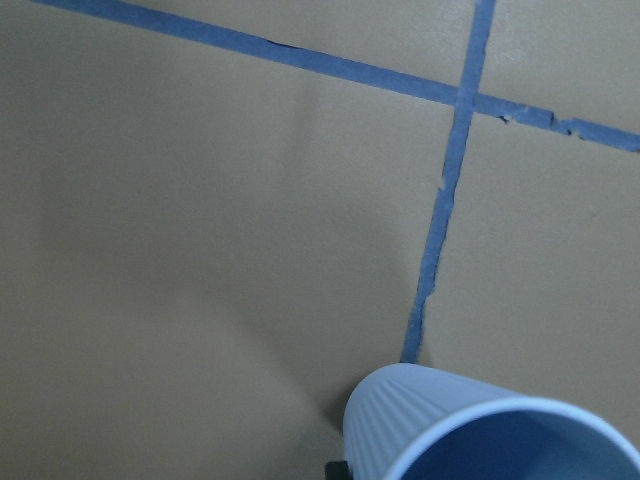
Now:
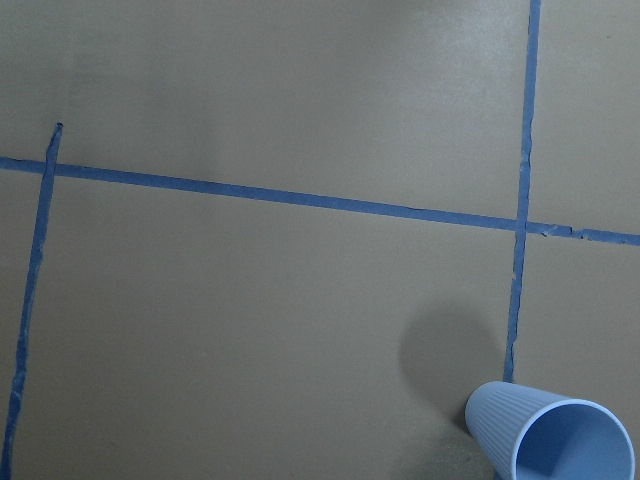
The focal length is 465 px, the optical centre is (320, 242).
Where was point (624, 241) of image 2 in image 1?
out of view
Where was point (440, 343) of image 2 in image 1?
[298, 283]
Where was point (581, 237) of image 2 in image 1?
[568, 132]
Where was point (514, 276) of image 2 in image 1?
[442, 184]
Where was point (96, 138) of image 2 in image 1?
out of view
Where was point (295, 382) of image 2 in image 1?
[30, 321]
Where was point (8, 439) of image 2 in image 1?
out of view
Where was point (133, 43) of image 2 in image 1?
out of view
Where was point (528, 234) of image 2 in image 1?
[477, 115]
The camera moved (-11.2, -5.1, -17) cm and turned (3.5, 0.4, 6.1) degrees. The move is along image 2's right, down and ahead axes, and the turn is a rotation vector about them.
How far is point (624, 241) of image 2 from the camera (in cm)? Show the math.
Same point in image 1: out of view, so can't triangulate
Depth ≈ 42.0 cm
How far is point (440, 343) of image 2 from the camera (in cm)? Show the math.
Same point in image 1: (298, 283)
Lens distortion: small
Corrected for the turn = (298, 283) rotated by (-3.5, -0.4, -6.1) degrees = (301, 314)
Shift in x = 301 - 440 = -139 px
Pixels from centre = 301 - 320 = -19 px
Depth = (focal length · move right - pixels from centre · move ahead) / shift = (465 · (-11.2) - (-19) · (-17)) / (-139) = (-5208 - 323) / (-139) = -5531 / (-139) = 39.8 cm
